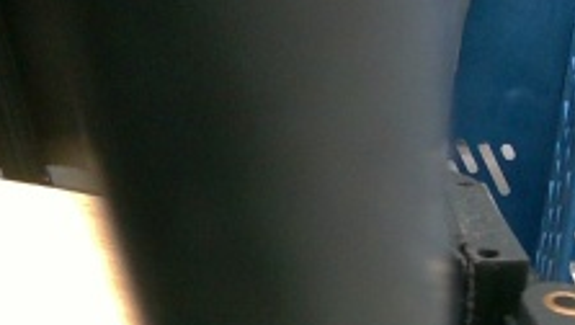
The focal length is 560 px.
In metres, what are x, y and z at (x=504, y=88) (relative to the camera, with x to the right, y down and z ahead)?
(0.097, -0.033, 0.242)

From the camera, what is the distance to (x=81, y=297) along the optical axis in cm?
39.4

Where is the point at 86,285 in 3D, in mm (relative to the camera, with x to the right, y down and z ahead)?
(-140, 86, 407)

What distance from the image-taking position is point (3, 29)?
4.838 ft

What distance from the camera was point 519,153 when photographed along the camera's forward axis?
252 mm

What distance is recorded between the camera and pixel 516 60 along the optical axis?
9.24 inches

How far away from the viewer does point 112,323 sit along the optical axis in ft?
1.209

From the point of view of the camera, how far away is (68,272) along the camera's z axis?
421 mm

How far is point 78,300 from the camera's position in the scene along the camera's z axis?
0.392 meters

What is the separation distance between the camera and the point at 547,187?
0.251 metres

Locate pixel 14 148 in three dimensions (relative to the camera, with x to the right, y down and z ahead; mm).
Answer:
(-719, -36, 1568)

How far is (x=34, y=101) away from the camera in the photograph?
158.9 centimetres

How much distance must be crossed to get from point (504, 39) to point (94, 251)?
34.0 centimetres
